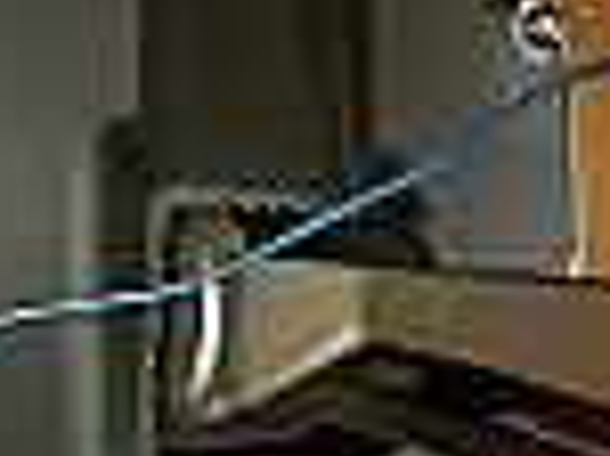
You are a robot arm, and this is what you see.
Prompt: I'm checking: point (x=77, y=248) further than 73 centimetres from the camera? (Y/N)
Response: N

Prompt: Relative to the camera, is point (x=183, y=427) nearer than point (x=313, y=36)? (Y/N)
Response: Y

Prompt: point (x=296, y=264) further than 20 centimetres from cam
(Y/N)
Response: Y

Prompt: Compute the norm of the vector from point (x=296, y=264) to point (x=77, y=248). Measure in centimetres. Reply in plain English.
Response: The 3D distance between point (x=296, y=264) and point (x=77, y=248) comes to 14.9 centimetres.

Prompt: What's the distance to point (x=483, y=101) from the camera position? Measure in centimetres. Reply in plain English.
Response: The distance from the camera to point (x=483, y=101) is 62.8 centimetres.

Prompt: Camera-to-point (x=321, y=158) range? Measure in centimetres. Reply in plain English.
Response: Looking through the camera, point (x=321, y=158) is about 56.7 centimetres away.

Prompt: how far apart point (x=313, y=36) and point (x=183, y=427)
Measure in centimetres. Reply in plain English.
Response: The Euclidean distance from point (x=313, y=36) to point (x=183, y=427) measures 31.1 centimetres.

